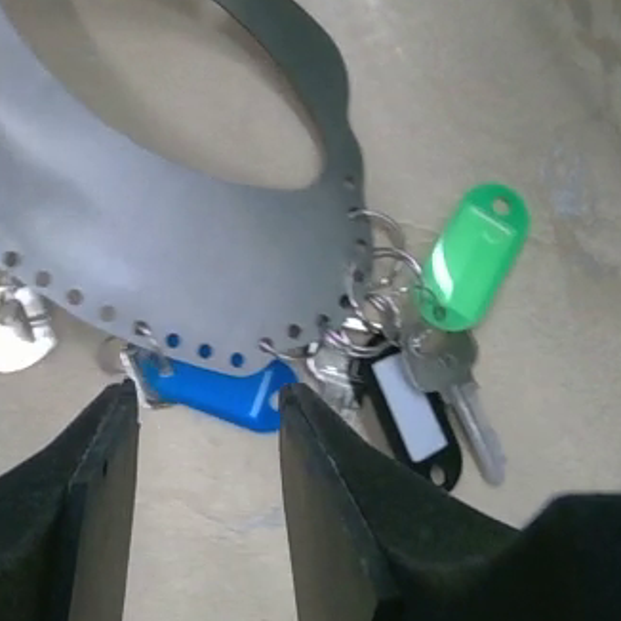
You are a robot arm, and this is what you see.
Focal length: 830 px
Prompt: I want a half-size crop that excludes the green tag located at (486, 229). Which half do I discard, right or left?
(a) left (b) right
Response: (b) right

Prompt: If y increases upward from the bottom of the image, is the y of the silver key located at (442, 353) minus the y of the green tag located at (486, 229) positive or negative?
(a) positive (b) negative
Response: (b) negative

Prompt: To tow the silver key located at (442, 353) toward the nearer side edge of the picture, do you pull it left?
(a) yes (b) no
Response: (b) no

